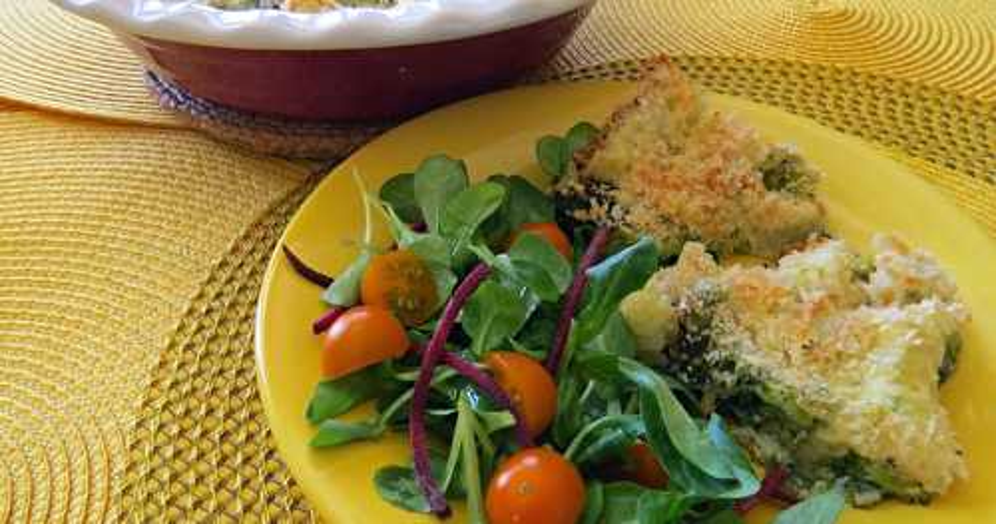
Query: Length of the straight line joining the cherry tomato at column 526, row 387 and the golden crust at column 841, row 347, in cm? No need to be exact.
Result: 9 cm
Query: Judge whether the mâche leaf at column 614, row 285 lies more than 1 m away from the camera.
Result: nope
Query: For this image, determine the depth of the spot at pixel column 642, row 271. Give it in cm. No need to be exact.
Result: 49 cm
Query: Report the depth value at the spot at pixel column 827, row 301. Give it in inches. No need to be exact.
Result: 19 in
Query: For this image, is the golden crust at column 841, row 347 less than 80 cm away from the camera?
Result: yep
